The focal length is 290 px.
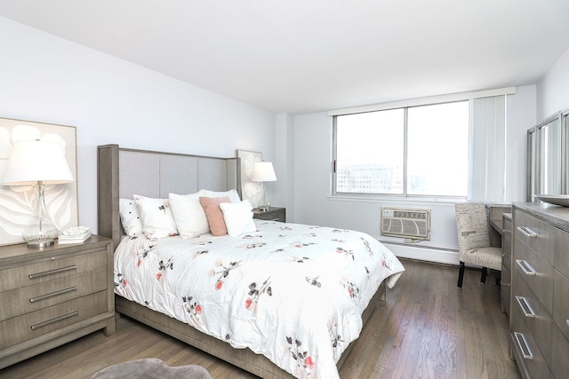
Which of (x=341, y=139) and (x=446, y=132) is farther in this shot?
(x=341, y=139)

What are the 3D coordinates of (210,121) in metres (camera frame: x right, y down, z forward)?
(-0.98, -0.91, 3.78)

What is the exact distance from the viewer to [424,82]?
3.38m

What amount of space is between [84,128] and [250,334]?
228cm

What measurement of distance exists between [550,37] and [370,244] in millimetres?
2225

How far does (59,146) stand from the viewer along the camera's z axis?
6.86 ft

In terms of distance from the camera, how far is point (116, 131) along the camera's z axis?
9.08 feet

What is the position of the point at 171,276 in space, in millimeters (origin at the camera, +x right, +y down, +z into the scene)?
(-807, 620, 2033)

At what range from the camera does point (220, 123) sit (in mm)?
3947

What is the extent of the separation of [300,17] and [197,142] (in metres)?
2.07

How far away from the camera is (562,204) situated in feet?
4.86

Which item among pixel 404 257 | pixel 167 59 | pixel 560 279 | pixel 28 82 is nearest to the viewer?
pixel 560 279

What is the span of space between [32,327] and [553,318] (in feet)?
9.30

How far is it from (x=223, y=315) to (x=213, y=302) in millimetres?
107

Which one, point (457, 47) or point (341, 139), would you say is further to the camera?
point (341, 139)

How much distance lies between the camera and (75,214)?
2.43 meters

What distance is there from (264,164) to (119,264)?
2303 mm

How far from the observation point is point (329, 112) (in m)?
4.80

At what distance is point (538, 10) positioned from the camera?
1942 millimetres

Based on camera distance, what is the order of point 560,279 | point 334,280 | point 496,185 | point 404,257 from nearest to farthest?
point 560,279 < point 334,280 < point 496,185 < point 404,257

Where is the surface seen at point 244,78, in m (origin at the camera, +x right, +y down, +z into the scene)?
(-0.46, -1.29, 3.30)

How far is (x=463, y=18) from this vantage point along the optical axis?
204 cm

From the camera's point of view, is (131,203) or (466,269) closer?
(131,203)
